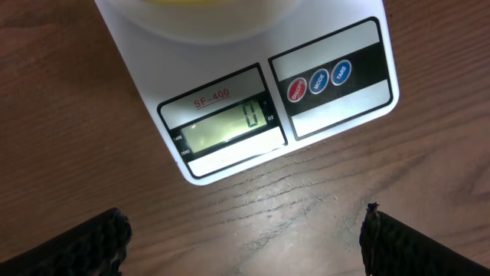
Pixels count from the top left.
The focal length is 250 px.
The three-part move needed to put the fingertips on the red button located at (296, 89) is 3.1 cm right, 3.2 cm up and 8.0 cm forward.
The scale located at (254, 92) is located 8.4 cm from the end effector's fingertips.
